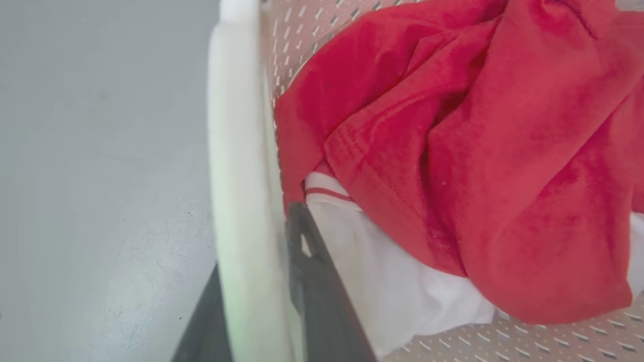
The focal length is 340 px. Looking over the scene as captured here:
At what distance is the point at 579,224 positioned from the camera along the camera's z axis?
19.4 centimetres

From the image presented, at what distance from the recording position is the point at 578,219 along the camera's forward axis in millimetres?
194

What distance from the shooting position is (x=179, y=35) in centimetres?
30.6

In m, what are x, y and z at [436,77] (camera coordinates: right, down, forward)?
(0.063, -0.057, 0.197)

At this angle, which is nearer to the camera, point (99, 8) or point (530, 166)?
point (530, 166)

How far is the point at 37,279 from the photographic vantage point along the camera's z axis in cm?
28.8

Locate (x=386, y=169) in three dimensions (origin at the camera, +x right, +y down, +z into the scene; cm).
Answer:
(3.5, -0.6, 19.6)

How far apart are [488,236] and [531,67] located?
0.296 ft

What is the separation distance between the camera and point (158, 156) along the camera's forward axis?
29.9 cm

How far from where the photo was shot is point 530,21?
19.3 cm

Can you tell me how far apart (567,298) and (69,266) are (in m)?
0.384

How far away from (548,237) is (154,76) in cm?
32.2

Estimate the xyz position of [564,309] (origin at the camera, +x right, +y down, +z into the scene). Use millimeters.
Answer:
(138, 74, 203)

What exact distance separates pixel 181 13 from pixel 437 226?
0.289 metres

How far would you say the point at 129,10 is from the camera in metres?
0.306

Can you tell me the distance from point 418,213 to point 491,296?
0.062 metres

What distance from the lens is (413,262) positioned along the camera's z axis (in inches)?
7.96

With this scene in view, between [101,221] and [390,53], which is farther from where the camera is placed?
[101,221]

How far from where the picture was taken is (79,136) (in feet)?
0.960

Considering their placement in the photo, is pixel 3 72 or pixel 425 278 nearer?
pixel 425 278

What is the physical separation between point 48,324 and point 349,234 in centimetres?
31.2
